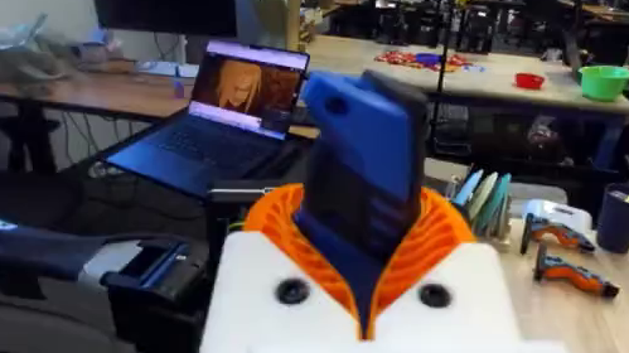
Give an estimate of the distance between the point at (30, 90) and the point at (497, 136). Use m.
Best guess: 2.158 metres.
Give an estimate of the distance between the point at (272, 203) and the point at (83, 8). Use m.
Best guess: 2.775 metres.
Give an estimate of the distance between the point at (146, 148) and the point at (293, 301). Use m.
Best guess: 0.992 metres.
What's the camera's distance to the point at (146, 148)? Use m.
Approximately 1.057 metres.
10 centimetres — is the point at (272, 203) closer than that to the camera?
nope
